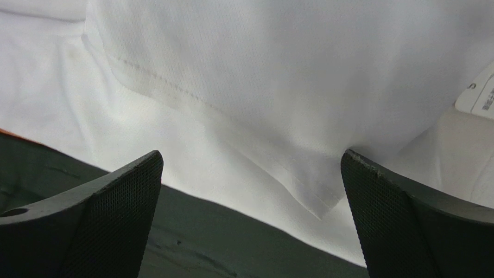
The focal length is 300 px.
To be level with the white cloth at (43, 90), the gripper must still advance 0.07 meters.
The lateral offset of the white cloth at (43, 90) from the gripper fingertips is 0.15 meters left.
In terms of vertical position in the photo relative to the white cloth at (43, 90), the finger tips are further down.
